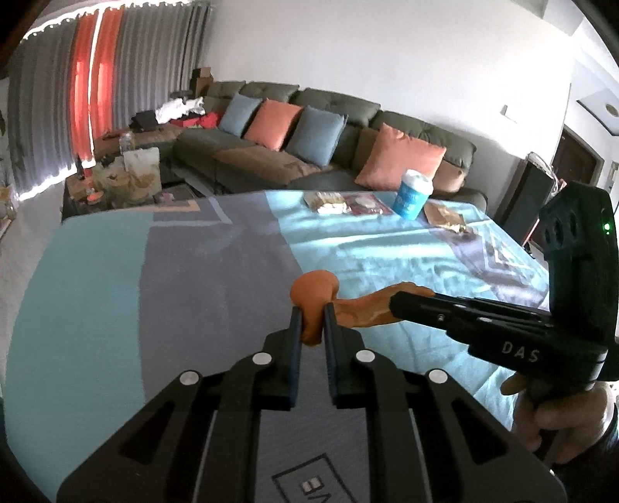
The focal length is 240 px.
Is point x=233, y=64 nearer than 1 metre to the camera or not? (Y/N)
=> N
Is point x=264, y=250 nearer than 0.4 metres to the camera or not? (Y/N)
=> Y
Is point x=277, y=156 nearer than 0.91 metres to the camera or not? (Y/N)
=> N
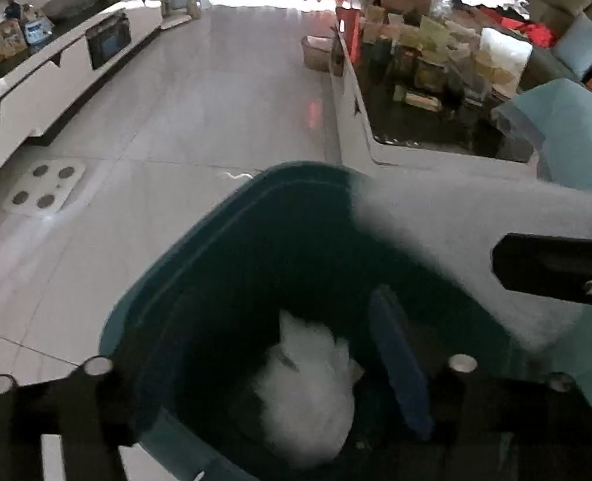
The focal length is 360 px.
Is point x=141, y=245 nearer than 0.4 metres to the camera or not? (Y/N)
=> N
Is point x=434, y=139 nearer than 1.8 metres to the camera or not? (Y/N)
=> Y
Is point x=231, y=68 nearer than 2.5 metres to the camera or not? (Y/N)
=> Y
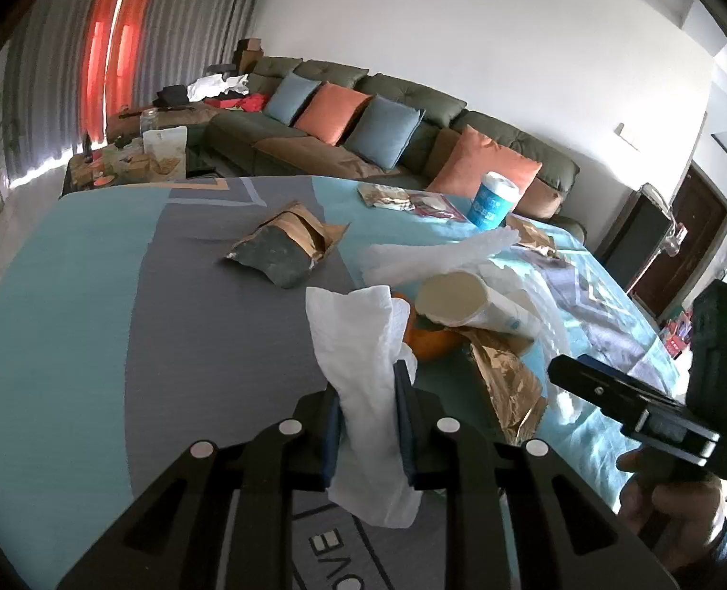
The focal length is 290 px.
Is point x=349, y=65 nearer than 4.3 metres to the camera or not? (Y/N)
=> Y
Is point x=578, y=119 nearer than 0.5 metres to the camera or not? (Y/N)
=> N
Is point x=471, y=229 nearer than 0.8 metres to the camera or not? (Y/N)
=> Y
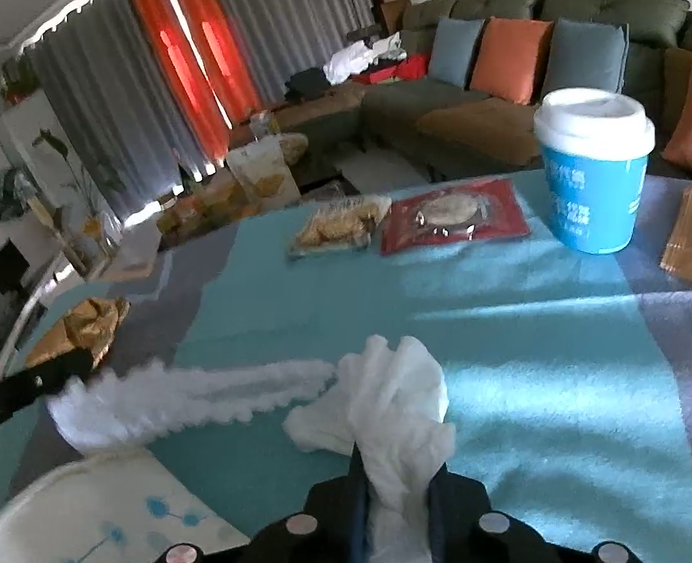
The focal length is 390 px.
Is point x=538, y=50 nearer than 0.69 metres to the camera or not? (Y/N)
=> N
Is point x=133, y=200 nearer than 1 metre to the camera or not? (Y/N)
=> N
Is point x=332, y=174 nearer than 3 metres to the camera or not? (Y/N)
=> Y
